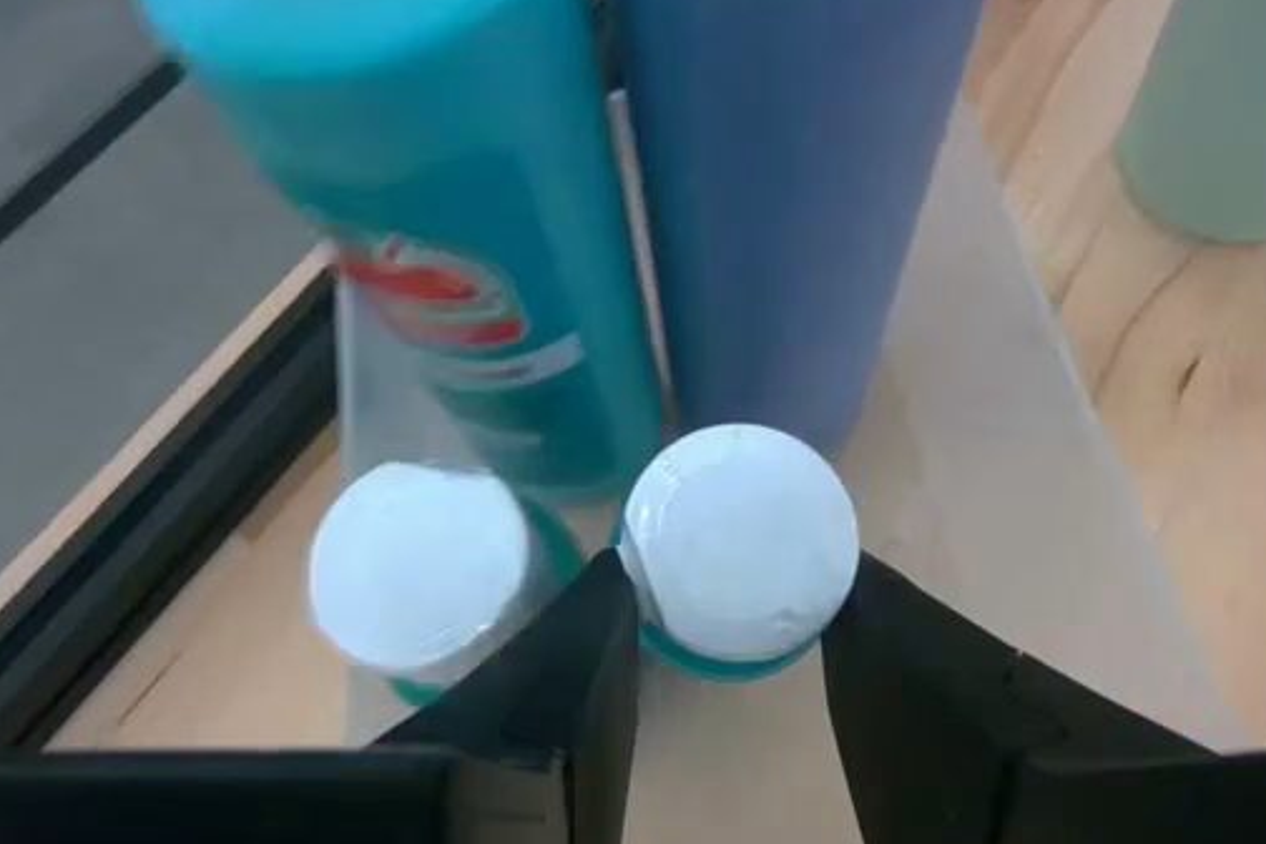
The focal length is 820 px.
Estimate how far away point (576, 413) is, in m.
0.153
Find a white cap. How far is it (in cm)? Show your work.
Position in the image: (742, 543)
Edges: (689, 438), (794, 650)
Span in the image = sqrt((794 - 689)**2 + (650 - 438)**2) = 237 px
True span ~ 2.7 cm
Distance from the camera = focal length * true span / span in the image = 820 * 2.7 / 237 = 9.3 cm
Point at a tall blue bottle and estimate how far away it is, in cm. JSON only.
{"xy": [792, 74], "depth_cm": 9.1}
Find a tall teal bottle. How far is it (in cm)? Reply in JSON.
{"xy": [405, 94], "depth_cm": 8.4}
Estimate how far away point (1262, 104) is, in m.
0.178
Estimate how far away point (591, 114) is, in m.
0.107
